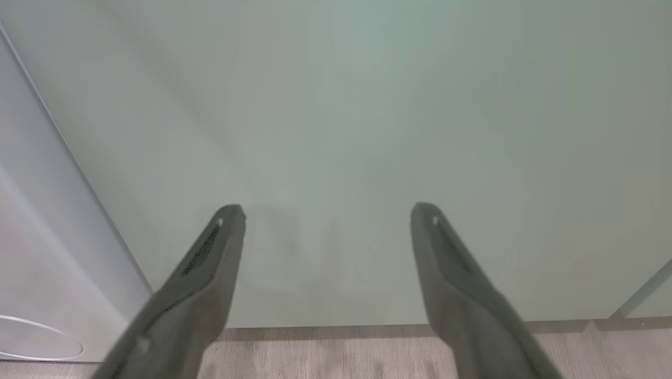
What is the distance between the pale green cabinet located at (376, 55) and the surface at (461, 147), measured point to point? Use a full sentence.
The 3D distance between the pale green cabinet located at (376, 55) and the surface at (461, 147) comes to 80 millimetres.

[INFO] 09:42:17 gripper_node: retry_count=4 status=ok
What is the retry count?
The retry count is 4.

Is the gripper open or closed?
Open

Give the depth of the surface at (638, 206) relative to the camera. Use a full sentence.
The surface at (638, 206) has a depth from the camera of 290 millimetres.

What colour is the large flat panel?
The large flat panel is a pale greyish green.

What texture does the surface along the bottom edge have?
It has a fine, streaky texture like wood grain.

